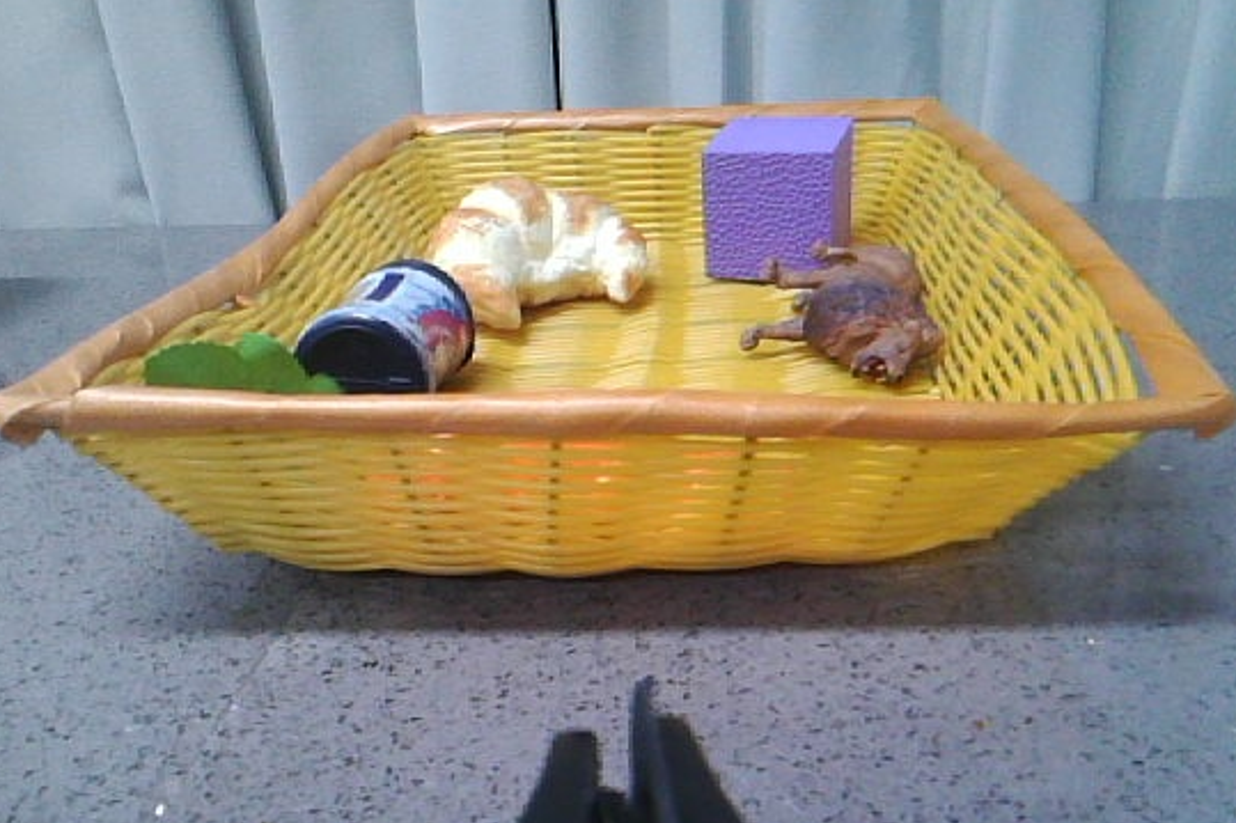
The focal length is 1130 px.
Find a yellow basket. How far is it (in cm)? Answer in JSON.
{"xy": [606, 439], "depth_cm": 25.6}
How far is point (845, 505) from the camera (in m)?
0.28
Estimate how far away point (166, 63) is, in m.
0.72
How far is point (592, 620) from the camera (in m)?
0.30
